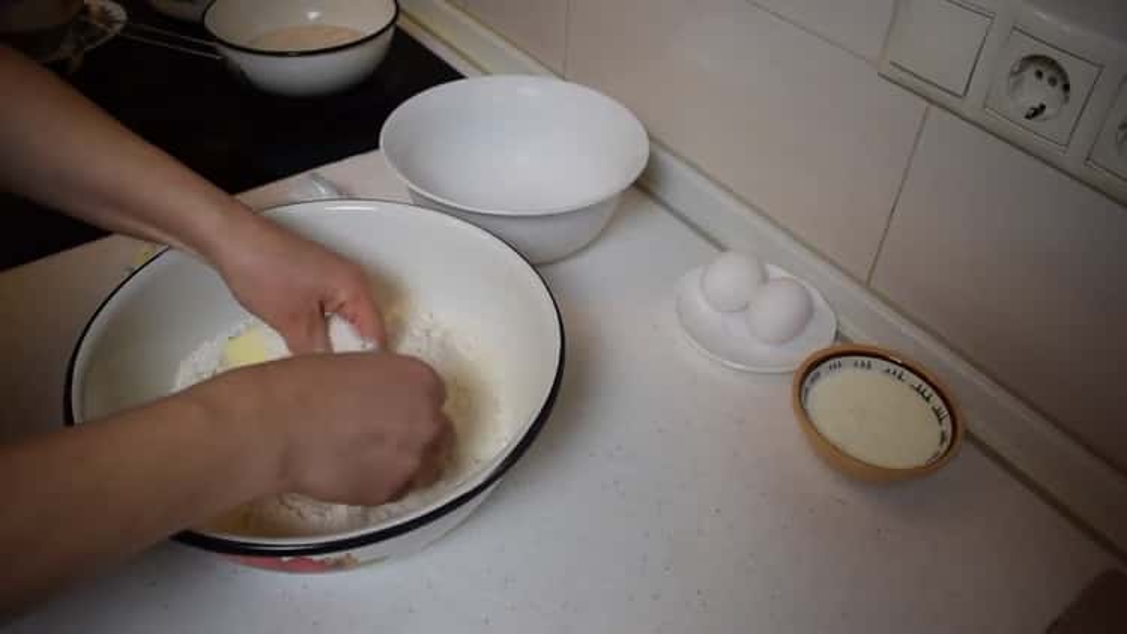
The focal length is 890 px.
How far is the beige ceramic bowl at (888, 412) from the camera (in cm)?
66.6
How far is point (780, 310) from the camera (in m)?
0.735
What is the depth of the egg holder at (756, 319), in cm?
76.1
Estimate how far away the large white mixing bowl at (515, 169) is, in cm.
91.7
